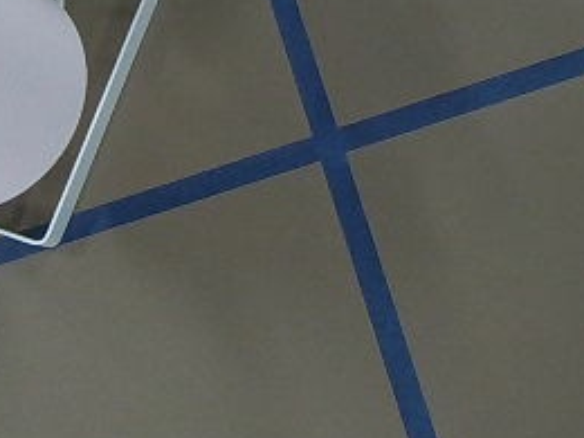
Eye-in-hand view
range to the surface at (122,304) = 0.399 metres
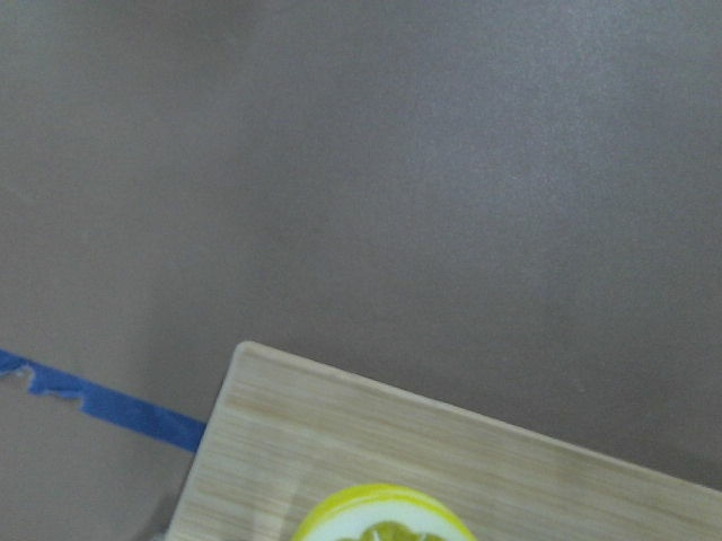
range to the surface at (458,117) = 0.203 metres
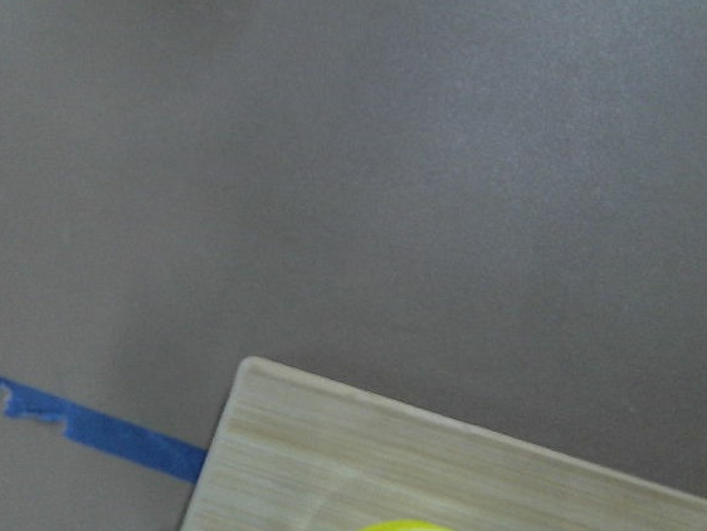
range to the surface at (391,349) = 0.181 metres
